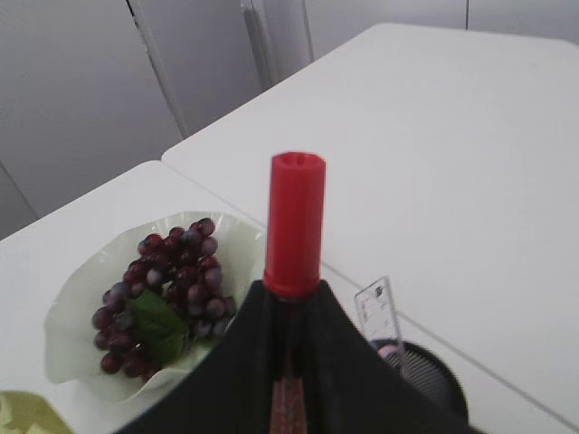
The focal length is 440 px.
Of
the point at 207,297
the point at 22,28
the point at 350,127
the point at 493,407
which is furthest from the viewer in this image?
the point at 22,28

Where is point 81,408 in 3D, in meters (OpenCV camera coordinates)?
(-0.188, 0.186, 0.401)

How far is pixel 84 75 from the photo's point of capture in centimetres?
102.6

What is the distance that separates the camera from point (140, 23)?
42.36 inches

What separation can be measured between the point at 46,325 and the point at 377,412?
0.436 metres

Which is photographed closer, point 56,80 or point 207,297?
point 207,297

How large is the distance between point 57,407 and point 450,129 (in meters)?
0.571

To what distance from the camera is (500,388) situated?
0.344 meters

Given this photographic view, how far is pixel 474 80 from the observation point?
72.9 cm

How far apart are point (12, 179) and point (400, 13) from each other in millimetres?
975

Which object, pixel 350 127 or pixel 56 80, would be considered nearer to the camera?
pixel 350 127

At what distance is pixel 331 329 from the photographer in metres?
0.090

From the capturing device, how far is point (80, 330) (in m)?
0.431

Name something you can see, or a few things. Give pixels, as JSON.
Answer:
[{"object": "clear ruler", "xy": [382, 310]}]

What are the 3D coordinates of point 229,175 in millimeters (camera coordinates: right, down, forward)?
(-93, -36, 658)

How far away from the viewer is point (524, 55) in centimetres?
75.6

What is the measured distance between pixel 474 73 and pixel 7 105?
37.38 inches

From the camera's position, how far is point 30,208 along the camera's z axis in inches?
42.97
